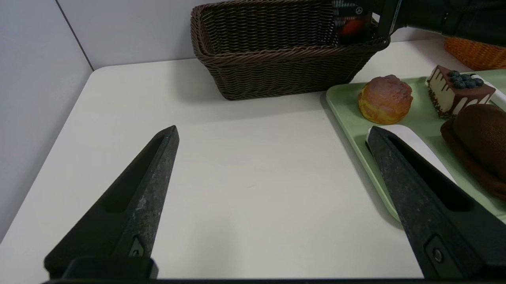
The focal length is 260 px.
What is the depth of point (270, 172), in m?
0.330
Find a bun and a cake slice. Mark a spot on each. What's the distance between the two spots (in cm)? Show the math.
Bun: at (385, 98), depth ~ 35.6 cm
Cake slice: at (457, 91), depth ~ 36.6 cm
Offset in the image plane ~ 11.1 cm
Depth offset = 36.6 - 35.6 = 1.0 cm
Distance = sqrt(offset in the image plane**2 + depth offset**2) = sqrt(11.1**2 + 1.0**2) = 11.1 cm
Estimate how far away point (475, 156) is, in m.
0.313
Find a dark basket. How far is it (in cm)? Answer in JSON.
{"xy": [295, 67], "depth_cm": 38.2}
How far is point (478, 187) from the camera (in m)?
0.309
